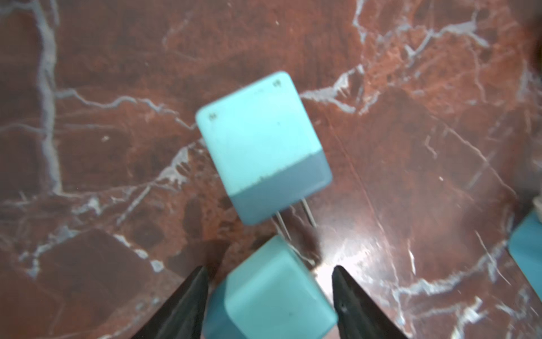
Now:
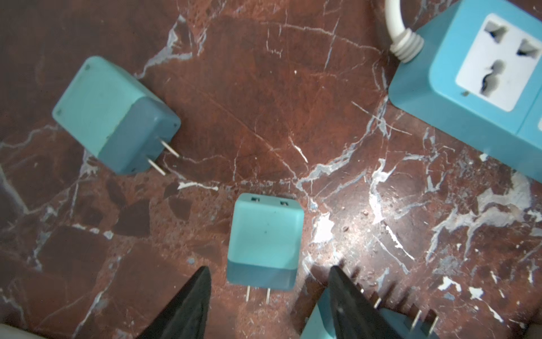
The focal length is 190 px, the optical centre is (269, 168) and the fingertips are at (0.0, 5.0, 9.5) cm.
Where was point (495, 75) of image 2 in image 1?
out of view
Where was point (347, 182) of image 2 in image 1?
[440, 309]
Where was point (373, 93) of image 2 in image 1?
[496, 232]
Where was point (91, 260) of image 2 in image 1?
[115, 290]
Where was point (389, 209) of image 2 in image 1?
out of view
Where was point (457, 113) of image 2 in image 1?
out of view
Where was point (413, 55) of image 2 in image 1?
out of view
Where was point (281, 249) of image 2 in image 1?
out of view
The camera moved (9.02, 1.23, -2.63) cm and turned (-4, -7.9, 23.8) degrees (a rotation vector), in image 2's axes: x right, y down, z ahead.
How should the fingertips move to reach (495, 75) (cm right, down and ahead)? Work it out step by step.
In image 1: out of view, so can't triangulate
Depth by eye ≈ 9.5 cm
Right of the camera ≈ 11.3 cm
Down from the camera ≈ -4.4 cm
Offset = (right, down, depth) - fingertips = (11.3, -4.4, 9.5) - (0.0, 5.0, 9.5) = (11.3, -9.4, 0.0) cm
Between the fingers? no
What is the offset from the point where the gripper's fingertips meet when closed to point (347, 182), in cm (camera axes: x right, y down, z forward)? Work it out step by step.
In image 1: (440, 309)
Lens distortion: small
With the camera's turn undone = (440, 309) rotated by (4, 7.9, -23.8) degrees = (535, 216)
Disparity in x = 535 - 347 = 188 px
Pixels from centre = 535 - 269 = 266 px
Depth = (focal length * move right - pixels from centre * move ahead) / disparity = (190 * 9.02 - 266 * (-2.63)) / 188 = (1713.8 - (-699.58)) / 188 = 2413.38 / 188 = 12.8 cm
Right of the camera = (x - centre x) * depth / focal length = (347 - 269) * 12.8 / 190 = 5.3 cm
Down from the camera = (y - centre y) * depth / focal length = (182 - 168) * 12.8 / 190 = 0.9 cm
Offset = (right, down, depth) - fingertips = (5.3, 0.9, 12.8) - (0.0, 5.0, 9.5) = (5.3, -4.1, 3.3) cm
Between the fingers? no
